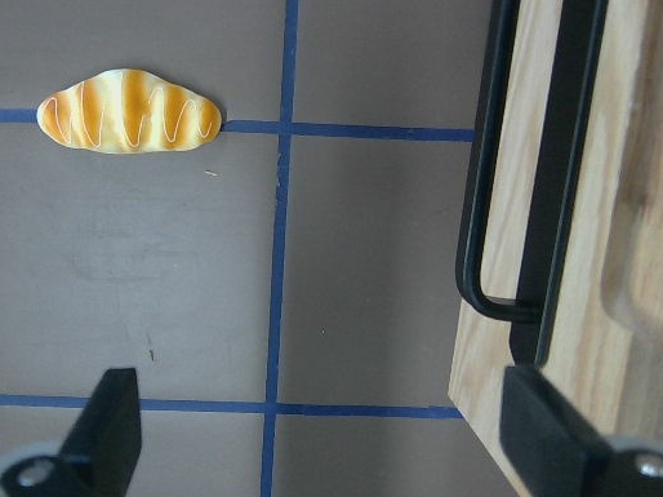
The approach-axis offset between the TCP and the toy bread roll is twenty-five centimetres.
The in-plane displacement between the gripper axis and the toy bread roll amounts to twelve centimetres left and seven centimetres up.
